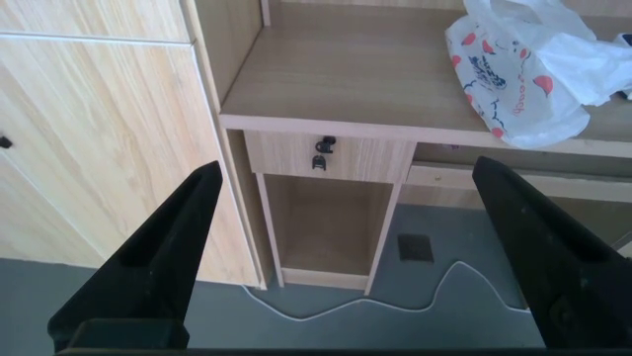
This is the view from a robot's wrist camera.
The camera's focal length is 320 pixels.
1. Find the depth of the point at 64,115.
around 21.7 inches
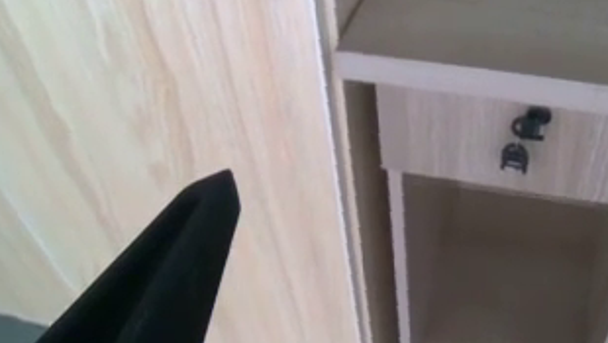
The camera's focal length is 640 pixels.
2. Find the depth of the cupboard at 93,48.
around 25.8 inches
